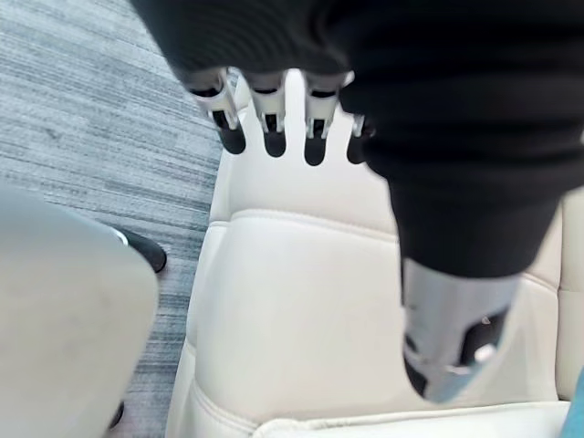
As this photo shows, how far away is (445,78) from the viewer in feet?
0.12

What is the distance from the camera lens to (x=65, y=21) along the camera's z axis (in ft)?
1.69

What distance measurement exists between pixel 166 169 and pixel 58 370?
45.3cm

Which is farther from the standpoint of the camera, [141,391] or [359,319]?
[141,391]

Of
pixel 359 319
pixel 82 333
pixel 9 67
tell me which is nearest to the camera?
pixel 82 333

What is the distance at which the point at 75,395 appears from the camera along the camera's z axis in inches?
7.28

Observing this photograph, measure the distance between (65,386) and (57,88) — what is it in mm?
566

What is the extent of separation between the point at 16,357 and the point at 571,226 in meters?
0.69

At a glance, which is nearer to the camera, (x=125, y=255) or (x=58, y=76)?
(x=125, y=255)

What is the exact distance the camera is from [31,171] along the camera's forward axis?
0.48 meters

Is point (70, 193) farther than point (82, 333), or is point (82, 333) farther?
point (70, 193)

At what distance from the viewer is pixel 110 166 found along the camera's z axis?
0.52 metres

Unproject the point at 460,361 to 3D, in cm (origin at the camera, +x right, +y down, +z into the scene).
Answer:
(3.8, 3.1, 6.5)

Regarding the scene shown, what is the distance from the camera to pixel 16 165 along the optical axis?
18.45 inches

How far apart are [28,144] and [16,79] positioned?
0.394 ft

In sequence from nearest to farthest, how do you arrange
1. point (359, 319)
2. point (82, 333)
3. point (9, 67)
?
point (82, 333)
point (359, 319)
point (9, 67)

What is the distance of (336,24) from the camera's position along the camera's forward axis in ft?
0.15

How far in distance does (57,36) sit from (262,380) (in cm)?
70.6

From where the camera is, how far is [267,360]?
215 mm

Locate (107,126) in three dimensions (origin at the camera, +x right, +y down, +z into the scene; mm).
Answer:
(-367, -195, 527)

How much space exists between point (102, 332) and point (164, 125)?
52.2 cm

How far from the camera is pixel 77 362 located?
0.18 metres

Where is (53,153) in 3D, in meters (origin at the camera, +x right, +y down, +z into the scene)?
(-0.440, -0.133, 0.491)
